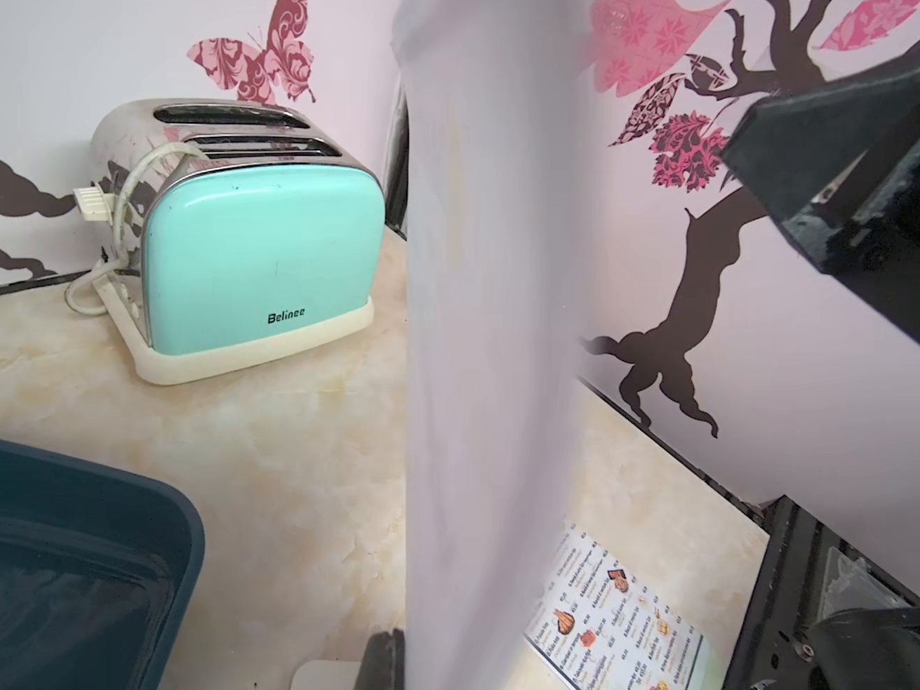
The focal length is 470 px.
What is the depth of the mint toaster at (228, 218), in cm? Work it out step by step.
Physical size: about 25.5 cm
Endpoints: (214, 374), (239, 102)
Size in the image = sqrt((239 - 214)^2 + (374 - 102)^2) = 273 px
Distance = focal length * physical size / size in the image = 470 * 25.5 / 273 = 43.9 cm
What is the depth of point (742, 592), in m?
0.487
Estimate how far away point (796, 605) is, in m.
0.489
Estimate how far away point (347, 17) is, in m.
0.629
